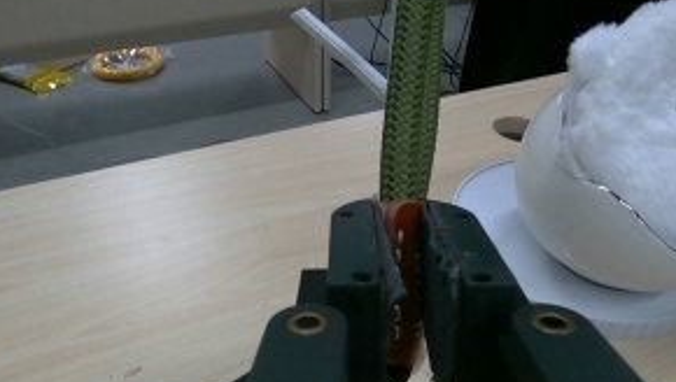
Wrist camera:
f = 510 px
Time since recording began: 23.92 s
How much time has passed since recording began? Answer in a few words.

23.92 s

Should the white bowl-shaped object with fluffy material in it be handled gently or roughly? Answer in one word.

Gently

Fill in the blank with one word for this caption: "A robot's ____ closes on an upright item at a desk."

Gripper

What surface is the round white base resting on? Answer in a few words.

A light wood-look tabletop

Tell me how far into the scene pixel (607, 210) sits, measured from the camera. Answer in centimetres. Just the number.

24.0

